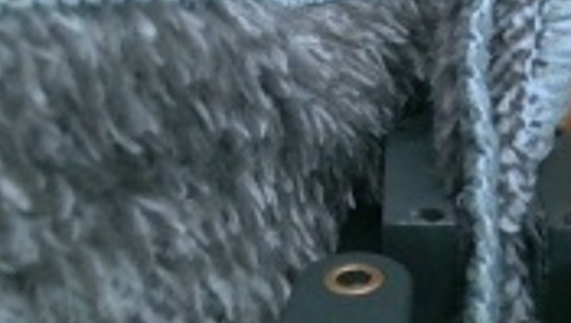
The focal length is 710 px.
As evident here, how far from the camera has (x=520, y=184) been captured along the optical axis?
0.295 feet

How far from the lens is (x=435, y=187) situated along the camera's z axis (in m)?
0.093

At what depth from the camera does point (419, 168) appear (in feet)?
0.323

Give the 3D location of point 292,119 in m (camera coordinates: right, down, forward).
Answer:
(0.002, -0.008, 0.131)

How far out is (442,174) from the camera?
95 mm

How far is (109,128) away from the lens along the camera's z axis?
0.370 ft

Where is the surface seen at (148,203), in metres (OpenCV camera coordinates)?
(-0.021, 0.007, 0.121)

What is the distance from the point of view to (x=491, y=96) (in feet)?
0.317

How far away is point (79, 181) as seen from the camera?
4.49 inches

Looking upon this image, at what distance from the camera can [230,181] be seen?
12.8 centimetres

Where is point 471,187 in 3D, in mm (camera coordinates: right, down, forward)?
(24, 3, 89)

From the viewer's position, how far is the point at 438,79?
100mm
